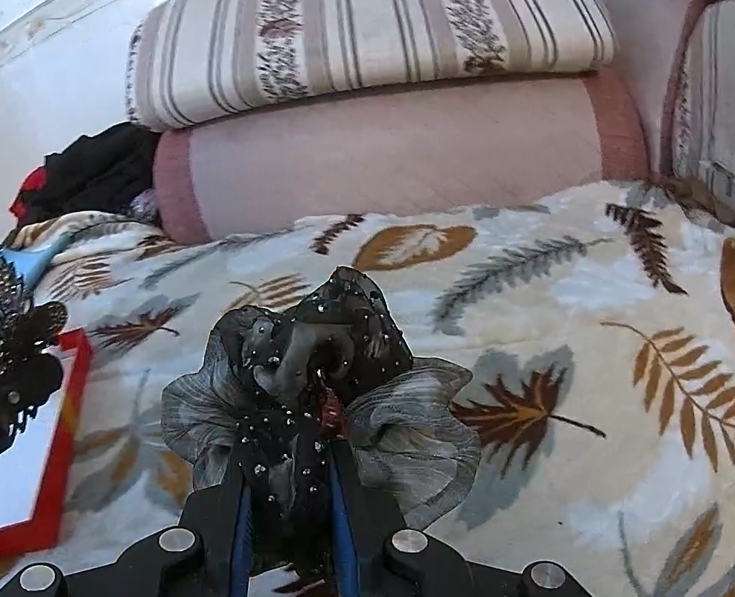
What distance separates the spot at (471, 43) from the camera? roughly 53.1 cm
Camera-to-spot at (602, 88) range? roughly 59.3 cm
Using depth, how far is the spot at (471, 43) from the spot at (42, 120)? roughly 101.6 cm
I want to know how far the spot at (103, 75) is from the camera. roughly 83.0 cm
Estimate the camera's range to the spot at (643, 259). roughly 42.1 cm
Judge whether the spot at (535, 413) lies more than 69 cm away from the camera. nope
